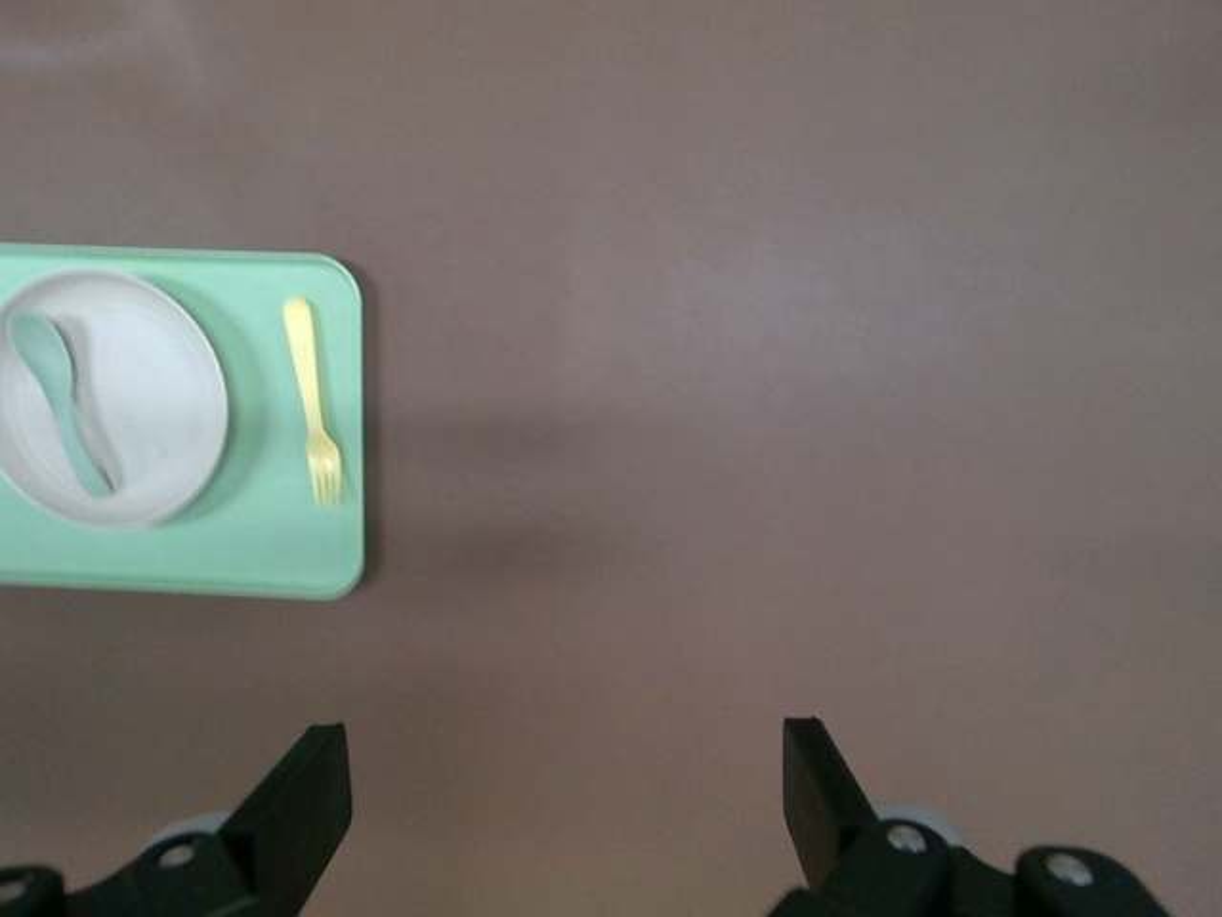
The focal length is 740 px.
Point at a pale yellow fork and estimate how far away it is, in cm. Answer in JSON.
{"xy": [314, 400], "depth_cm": 56.9}
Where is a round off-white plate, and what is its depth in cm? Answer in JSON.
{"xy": [107, 396], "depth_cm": 57.6}
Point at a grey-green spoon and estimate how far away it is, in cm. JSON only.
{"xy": [63, 402], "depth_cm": 56.5}
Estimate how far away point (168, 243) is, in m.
0.560
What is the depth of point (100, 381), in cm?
57.5
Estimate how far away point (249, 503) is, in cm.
58.5
